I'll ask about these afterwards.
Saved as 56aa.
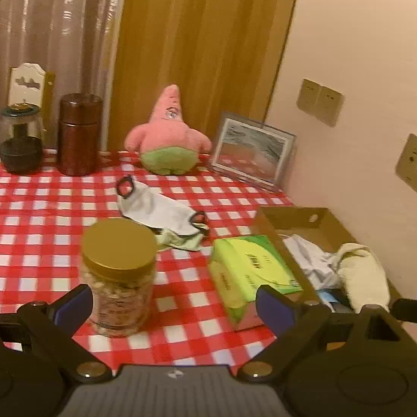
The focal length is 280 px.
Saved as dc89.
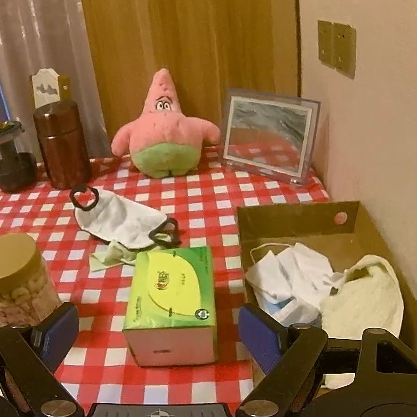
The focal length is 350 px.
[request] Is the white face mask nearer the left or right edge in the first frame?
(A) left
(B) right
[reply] (A)
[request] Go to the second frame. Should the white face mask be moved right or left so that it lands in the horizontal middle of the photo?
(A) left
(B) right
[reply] (B)
